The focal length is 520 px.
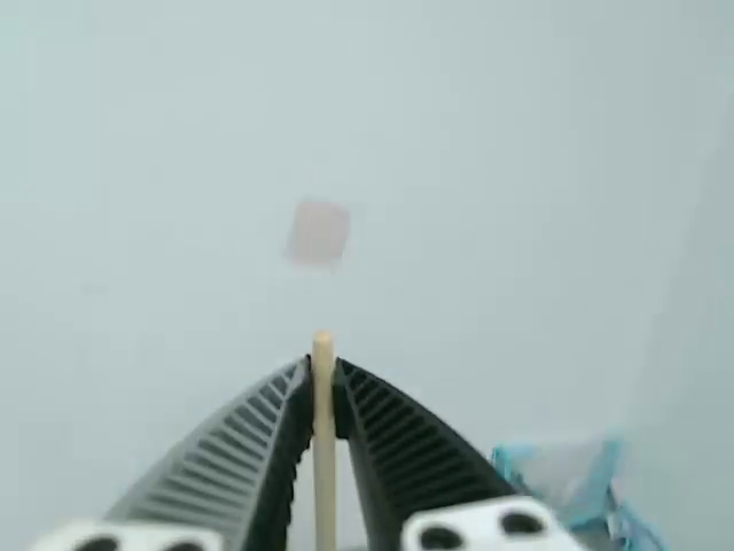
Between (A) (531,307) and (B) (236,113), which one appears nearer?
(B) (236,113)

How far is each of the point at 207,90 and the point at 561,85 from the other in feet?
1.04

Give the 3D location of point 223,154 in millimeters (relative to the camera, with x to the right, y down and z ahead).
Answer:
(-112, -98, 413)

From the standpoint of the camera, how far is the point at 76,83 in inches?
14.29

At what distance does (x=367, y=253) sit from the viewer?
488 mm

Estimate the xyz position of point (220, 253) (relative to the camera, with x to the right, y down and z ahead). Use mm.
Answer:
(-122, -21, 444)

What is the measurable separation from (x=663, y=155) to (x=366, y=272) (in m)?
0.35

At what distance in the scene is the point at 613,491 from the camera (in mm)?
702

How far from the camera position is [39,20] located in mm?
341

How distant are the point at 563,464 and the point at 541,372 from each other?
0.501 ft

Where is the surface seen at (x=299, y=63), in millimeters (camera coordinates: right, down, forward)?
(-50, -166, 405)

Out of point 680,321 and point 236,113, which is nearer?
point 236,113

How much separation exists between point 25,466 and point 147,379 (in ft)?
0.43

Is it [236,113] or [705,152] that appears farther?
[705,152]

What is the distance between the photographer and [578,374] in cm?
65.5

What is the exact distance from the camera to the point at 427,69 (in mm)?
439

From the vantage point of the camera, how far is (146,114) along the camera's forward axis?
386 mm

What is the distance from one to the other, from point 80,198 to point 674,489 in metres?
0.72

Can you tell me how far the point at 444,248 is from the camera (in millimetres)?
514

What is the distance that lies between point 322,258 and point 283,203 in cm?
6.4

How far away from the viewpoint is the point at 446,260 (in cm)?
52.0
